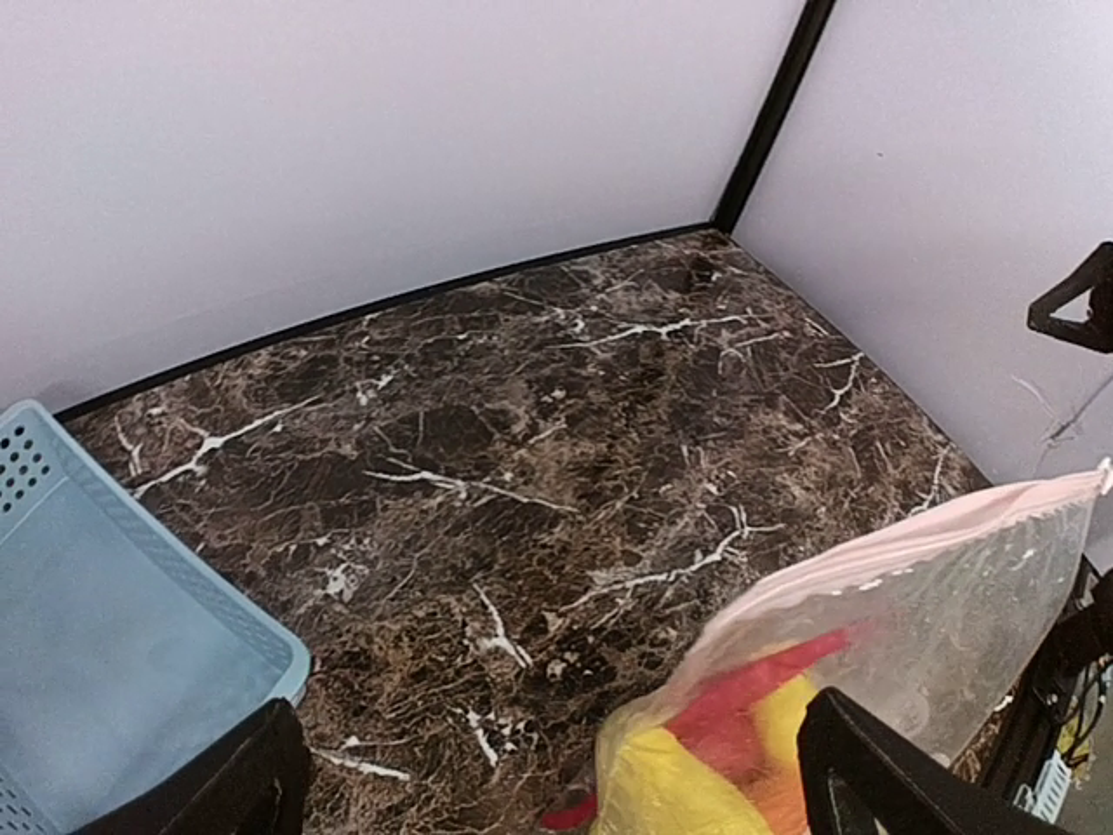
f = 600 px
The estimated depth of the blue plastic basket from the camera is 30.5 cm.
